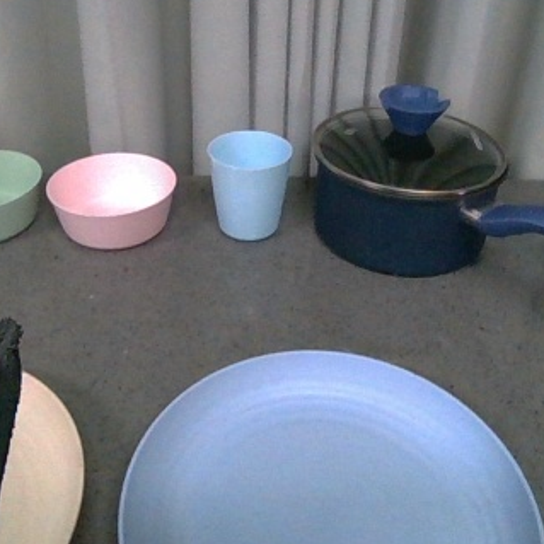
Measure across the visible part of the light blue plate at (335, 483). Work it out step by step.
Real span ~ 22.2 cm
Opposite edges: (125, 476), (524, 476)
Span in the image = 524 - 125 = 399 px
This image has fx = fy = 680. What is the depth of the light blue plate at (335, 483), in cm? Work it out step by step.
Distance from the camera = focal length * real span / span in the image = 680 * 22.2 / 399 = 37.8 cm
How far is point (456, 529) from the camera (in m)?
0.368
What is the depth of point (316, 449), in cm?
41.4
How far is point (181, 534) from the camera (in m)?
0.362
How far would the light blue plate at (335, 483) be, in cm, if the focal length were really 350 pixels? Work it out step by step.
Distance from the camera = focal length * real span / span in the image = 350 * 22.2 / 399 = 19.5 cm
